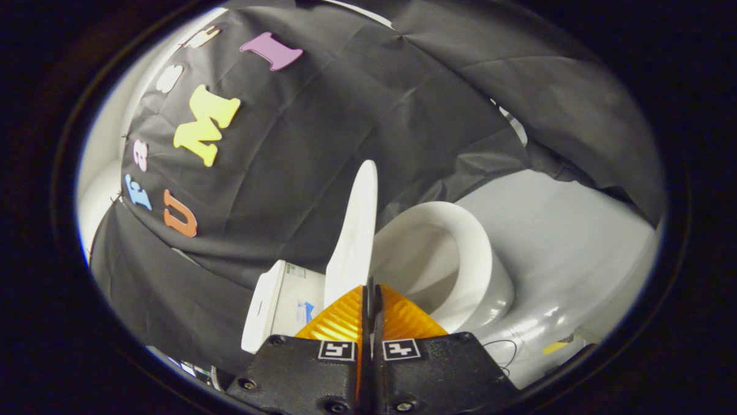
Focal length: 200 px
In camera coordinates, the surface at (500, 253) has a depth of 58 centimeters.
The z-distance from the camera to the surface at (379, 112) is 83 centimeters.
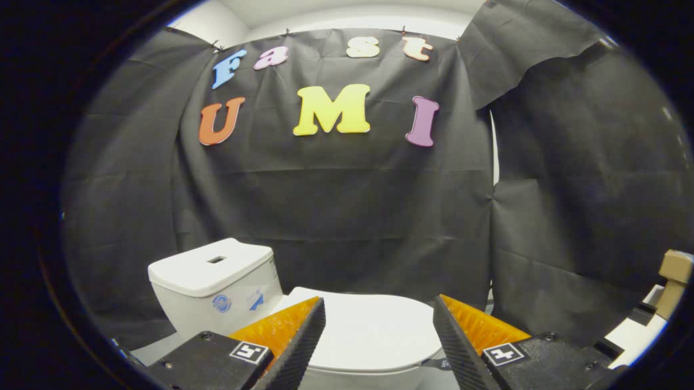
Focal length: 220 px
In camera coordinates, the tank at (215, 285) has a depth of 35 centimeters.
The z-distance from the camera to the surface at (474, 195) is 101 centimeters.
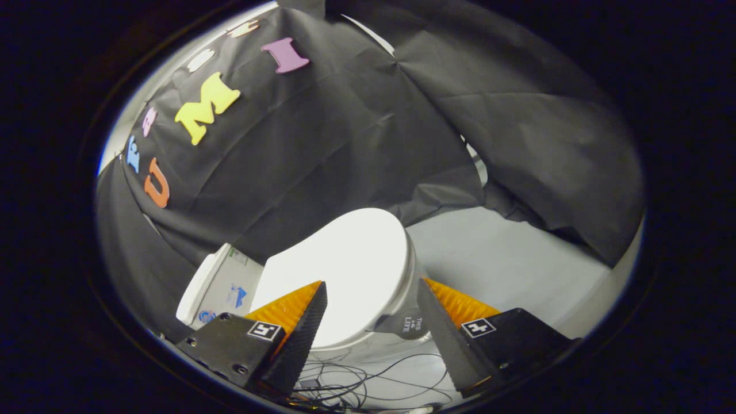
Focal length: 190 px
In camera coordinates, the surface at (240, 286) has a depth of 41 centimeters.
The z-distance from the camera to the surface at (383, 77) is 66 centimeters.
